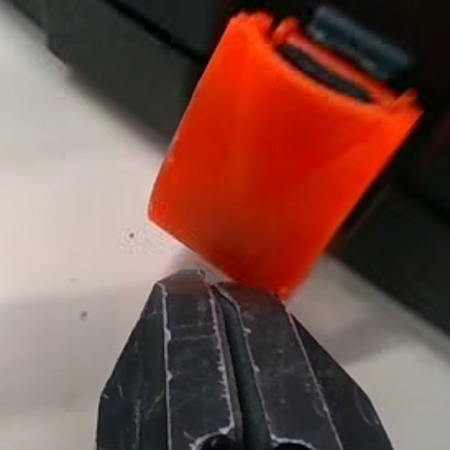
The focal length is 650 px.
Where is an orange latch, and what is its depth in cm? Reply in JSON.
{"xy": [278, 158], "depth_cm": 8.3}
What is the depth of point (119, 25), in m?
0.115
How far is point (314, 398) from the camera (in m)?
0.068
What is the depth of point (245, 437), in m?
0.065
